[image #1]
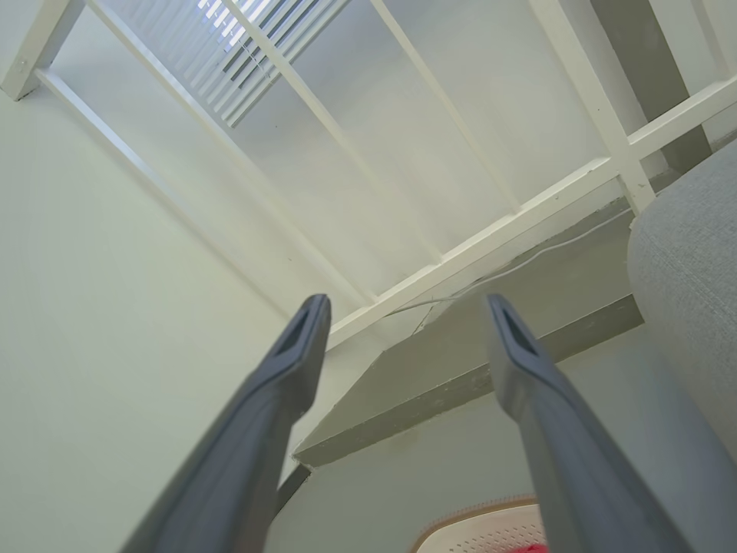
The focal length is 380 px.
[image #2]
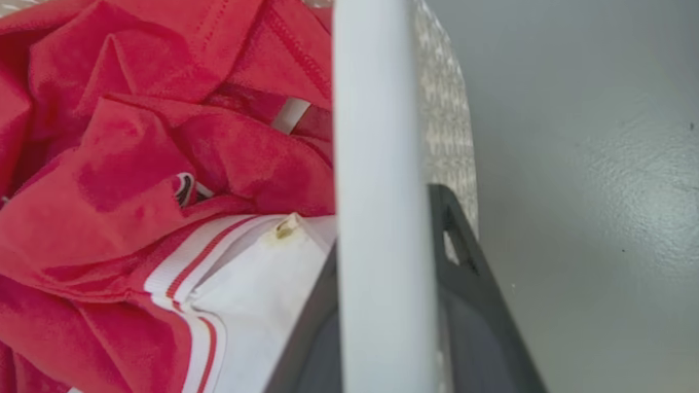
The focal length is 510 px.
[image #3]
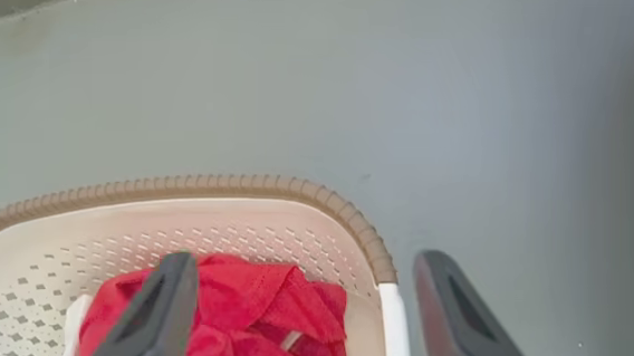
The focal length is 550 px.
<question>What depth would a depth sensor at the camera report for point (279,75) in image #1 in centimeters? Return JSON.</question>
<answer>{"estimate_cm": 84}</answer>
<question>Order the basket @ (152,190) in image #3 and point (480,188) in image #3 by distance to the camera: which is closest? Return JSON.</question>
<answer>{"estimate": "basket @ (152,190) in image #3"}</answer>
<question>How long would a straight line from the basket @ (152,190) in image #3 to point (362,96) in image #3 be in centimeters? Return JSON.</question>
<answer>{"estimate_cm": 19}</answer>
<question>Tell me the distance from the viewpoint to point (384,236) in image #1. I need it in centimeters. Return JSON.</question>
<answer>{"estimate_cm": 107}</answer>
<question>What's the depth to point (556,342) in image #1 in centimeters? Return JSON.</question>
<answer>{"estimate_cm": 69}</answer>
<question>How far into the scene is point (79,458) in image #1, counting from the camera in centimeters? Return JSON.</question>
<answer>{"estimate_cm": 81}</answer>
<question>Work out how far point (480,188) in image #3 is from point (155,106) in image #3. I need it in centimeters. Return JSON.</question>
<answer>{"estimate_cm": 29}</answer>
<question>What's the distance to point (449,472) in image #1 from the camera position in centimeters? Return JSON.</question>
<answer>{"estimate_cm": 70}</answer>
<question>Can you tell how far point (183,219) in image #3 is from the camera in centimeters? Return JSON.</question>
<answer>{"estimate_cm": 33}</answer>
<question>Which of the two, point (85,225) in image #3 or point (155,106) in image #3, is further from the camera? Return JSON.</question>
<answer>{"estimate": "point (155,106) in image #3"}</answer>
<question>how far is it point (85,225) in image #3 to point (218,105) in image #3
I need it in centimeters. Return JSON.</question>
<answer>{"estimate_cm": 18}</answer>
